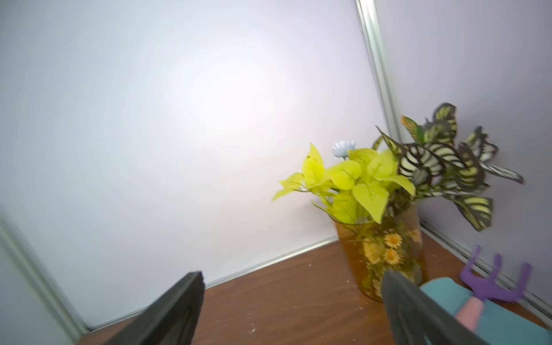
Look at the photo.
Question: Can you tell how far the spot at (x=276, y=335) is from the camera?
Options: 385 millimeters | 228 millimeters
Answer: 385 millimeters

Question: Which of the spot at (x=185, y=154) and the spot at (x=476, y=313) is at the front, depth-wise?
Options: the spot at (x=476, y=313) | the spot at (x=185, y=154)
Answer: the spot at (x=476, y=313)

Question: distance from camera to the spot at (x=443, y=93)?
Options: 354 millimeters | 605 millimeters
Answer: 354 millimeters

Question: Guess how far the spot at (x=226, y=320) is from the lens.
Options: 840 millimeters | 466 millimeters | 1514 millimeters | 259 millimeters
Answer: 466 millimeters

Question: Tell me the distance from the viewpoint to the spot at (x=110, y=140).
Options: 509 millimeters | 802 millimeters
Answer: 509 millimeters

Question: From the camera, how far is the spot at (x=296, y=132)?
Options: 1043 millimeters | 526 millimeters | 134 millimeters | 265 millimeters
Answer: 526 millimeters

